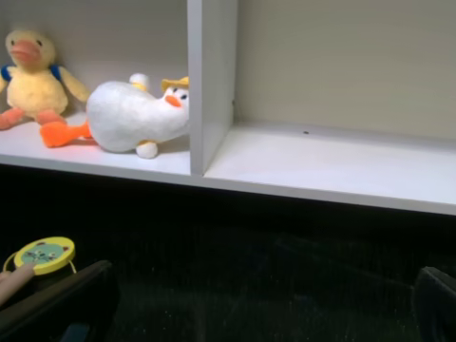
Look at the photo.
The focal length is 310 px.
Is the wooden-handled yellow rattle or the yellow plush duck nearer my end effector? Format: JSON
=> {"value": "wooden-handled yellow rattle"}
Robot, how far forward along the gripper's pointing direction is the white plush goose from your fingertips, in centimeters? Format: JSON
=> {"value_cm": 21.4}
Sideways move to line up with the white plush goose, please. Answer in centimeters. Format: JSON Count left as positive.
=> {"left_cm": 15.0}
